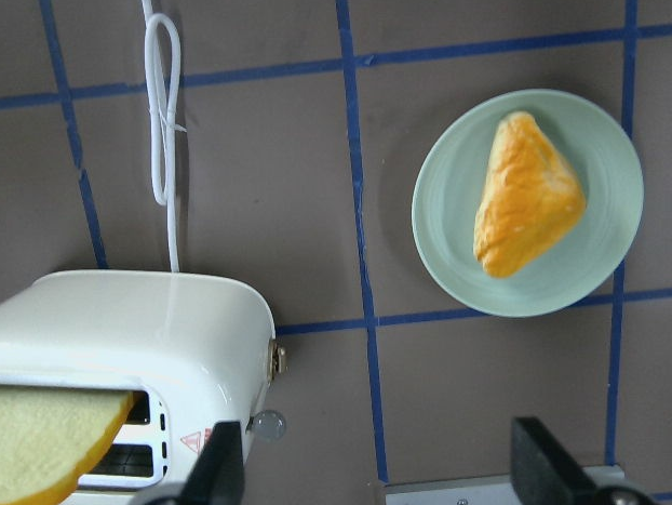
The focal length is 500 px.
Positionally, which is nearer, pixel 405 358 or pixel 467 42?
pixel 467 42

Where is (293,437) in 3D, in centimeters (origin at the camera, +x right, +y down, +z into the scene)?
(-4.4, 19.0, 51.5)

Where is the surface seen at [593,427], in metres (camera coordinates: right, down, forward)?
(0.265, 0.180, 0.510)

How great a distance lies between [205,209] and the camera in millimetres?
454

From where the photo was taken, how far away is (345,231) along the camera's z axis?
18.00 inches

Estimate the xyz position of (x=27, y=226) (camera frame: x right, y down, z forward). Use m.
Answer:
(-0.284, -0.024, 0.461)

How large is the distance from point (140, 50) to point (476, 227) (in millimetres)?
321

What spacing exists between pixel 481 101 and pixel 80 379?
37.2 cm

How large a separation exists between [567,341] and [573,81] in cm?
24.1

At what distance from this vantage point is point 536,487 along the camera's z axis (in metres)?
0.129

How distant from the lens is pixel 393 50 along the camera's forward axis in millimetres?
415

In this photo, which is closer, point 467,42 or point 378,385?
point 467,42

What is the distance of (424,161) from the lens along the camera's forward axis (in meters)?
0.439

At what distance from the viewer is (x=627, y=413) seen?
50.5cm

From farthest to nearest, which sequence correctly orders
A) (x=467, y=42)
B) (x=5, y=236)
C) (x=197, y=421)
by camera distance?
(x=5, y=236) > (x=467, y=42) > (x=197, y=421)

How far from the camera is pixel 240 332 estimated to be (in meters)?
0.388

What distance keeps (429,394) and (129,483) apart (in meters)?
0.283

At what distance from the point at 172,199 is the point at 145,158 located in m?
0.044

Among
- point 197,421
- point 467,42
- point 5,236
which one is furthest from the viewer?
point 5,236

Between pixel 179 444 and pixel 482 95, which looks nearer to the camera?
pixel 179 444

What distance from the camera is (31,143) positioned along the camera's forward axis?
441 mm

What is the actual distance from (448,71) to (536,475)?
0.361 meters

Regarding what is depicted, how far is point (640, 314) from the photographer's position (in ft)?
1.560
